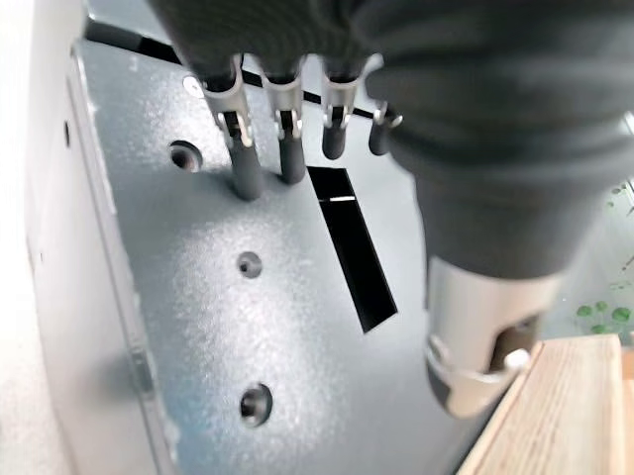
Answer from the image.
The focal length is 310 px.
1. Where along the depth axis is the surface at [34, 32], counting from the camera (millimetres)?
about 188 millimetres
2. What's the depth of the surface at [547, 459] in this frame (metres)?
about 0.18 metres
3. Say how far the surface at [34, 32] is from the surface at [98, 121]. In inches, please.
about 6 inches
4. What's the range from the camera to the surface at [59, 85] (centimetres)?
about 14 centimetres
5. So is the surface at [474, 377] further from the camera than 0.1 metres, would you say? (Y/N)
N
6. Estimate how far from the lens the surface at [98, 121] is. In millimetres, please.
about 113 millimetres
